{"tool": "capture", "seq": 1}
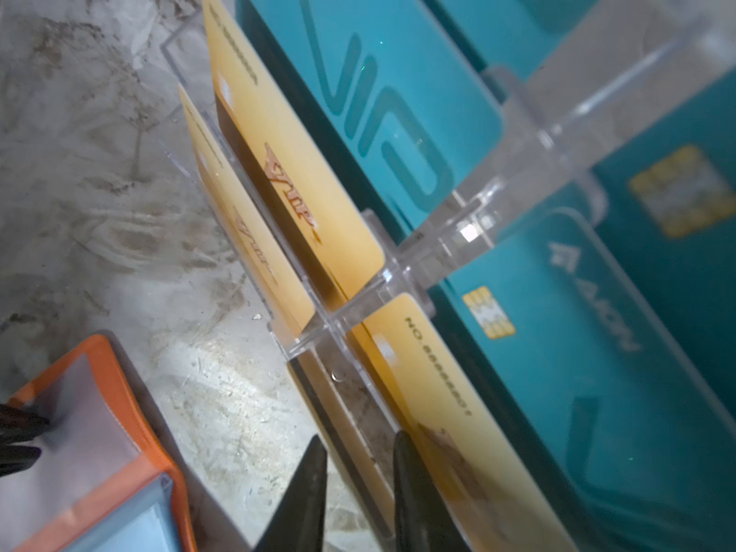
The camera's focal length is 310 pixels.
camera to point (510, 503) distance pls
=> 2.9 inches.
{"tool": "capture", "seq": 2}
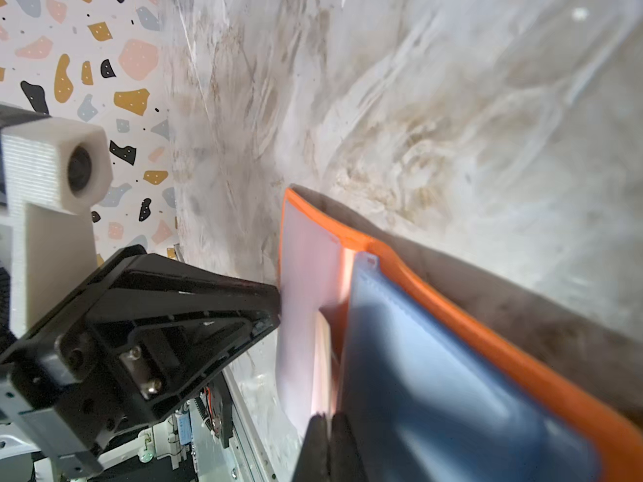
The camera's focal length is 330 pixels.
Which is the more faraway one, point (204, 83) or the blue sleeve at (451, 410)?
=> Point (204, 83).
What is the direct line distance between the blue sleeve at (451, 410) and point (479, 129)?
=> 2.3 inches.
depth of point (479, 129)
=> 2.8 inches.
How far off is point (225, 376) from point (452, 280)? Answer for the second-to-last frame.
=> 4.8 inches.
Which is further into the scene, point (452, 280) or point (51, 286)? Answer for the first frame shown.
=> Point (51, 286).
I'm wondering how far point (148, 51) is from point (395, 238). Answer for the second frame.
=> 24.7 inches.
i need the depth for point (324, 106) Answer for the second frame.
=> 5.0 inches.
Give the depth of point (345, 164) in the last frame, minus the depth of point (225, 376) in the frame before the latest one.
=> -1.0 inches.
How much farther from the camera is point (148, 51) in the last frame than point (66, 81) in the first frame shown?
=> 15.7 inches.
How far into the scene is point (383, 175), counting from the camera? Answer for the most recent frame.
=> 4.0 inches.
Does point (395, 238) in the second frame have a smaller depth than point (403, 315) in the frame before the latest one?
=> No.
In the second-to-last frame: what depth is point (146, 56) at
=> 6.2 inches.
